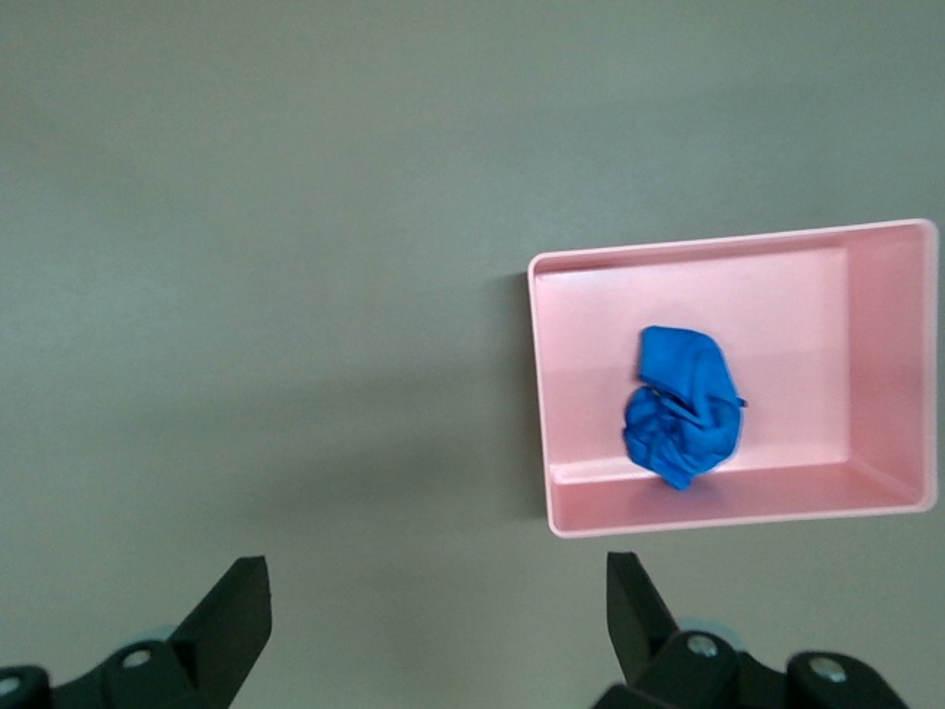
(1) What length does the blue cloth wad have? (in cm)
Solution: Roughly 14.6 centimeters.
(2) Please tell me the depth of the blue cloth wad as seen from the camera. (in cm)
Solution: Roughly 51.3 centimeters.
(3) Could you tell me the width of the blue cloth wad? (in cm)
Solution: Roughly 9.8 centimeters.
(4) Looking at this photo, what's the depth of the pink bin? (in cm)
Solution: Roughly 54.5 centimeters.
